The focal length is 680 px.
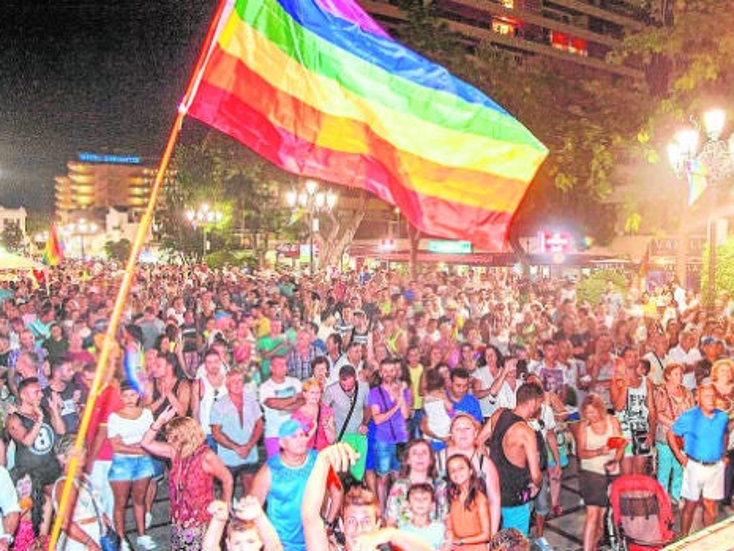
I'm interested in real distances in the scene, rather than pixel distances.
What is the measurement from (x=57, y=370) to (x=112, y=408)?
4.34 ft

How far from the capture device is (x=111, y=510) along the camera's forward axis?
6.28m

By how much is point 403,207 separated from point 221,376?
375cm

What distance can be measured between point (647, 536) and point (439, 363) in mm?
3426

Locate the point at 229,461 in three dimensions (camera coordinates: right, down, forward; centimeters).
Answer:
(-135, 183, 667)

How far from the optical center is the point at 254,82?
4.43 m

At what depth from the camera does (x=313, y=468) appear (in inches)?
184

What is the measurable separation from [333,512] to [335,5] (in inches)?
141

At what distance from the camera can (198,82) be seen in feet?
13.5

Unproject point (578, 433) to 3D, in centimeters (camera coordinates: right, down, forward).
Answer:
(199, 149, 650)

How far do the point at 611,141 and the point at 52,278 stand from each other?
2359 cm

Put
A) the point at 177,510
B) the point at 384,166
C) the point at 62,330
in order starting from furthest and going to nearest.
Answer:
the point at 62,330 > the point at 177,510 > the point at 384,166

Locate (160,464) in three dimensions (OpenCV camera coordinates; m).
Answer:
(-2.06, 1.89, 6.73)

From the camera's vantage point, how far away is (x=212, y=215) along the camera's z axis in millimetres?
38318

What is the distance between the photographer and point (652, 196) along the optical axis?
20850 millimetres

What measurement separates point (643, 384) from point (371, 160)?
459cm

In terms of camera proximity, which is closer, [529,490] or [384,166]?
[384,166]

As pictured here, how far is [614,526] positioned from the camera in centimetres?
597

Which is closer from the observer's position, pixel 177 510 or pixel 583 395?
pixel 177 510

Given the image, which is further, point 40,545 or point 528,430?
point 528,430

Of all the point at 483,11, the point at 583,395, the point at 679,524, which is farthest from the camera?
the point at 483,11

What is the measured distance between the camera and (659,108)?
16.8 meters

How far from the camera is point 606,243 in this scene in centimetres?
4949
